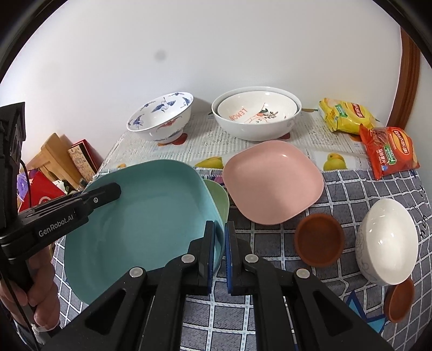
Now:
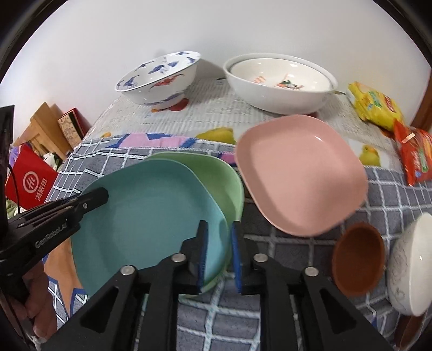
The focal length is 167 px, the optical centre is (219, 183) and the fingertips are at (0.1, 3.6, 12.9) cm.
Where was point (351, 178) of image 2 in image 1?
[311, 182]
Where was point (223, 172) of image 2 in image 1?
[215, 188]
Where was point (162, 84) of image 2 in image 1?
[166, 126]
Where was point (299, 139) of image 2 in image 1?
[271, 159]
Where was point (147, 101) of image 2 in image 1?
[154, 137]
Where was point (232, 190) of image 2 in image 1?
[222, 202]
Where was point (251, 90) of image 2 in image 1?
[232, 126]
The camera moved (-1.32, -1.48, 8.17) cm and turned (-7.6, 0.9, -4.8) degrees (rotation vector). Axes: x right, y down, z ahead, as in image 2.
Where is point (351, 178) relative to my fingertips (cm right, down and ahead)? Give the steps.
In image 1: (311, 182)
Lens distortion: too large to triangulate
Estimated depth ≈ 14.7 cm
Right of the camera ≈ 15.2 cm
Down from the camera ≈ -0.6 cm
From the fingertips = (right, down, depth) - fingertips = (15.2, -0.6, 14.7) - (0.1, 3.6, 12.9) = (15.1, -4.2, 1.8) cm
Between the fingers? no
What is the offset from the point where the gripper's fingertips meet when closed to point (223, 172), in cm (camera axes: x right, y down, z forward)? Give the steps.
In image 1: (215, 188)
Lens distortion: small
With the camera's turn undone = (215, 188) rotated by (7.6, -0.9, 4.8) degrees = (213, 165)
Disparity in x = 213 - 223 = -10 px
Pixels from centre = 213 - 219 = -6 px
Depth = (focal length · move right - pixels from centre · move ahead) / disparity = (167 · (-1.32) - (-6) · 8.17) / (-10) = (-220.44 - (-49.02)) / (-10) = -171.42 / (-10) = 17.1 cm
Right of the camera = (x - centre x) · depth / focal length = (223 - 219) · 17.1 / 167 = 0.4 cm
Down from the camera = (y - centre y) · depth / focal length = (172 - 183) · 17.1 / 167 = -1.1 cm
From the fingertips = (right, down, depth) - fingertips = (0.4, -1.1, 17.1) - (0.1, 3.6, 12.9) = (0.3, -4.7, 4.2) cm
Between the fingers? no
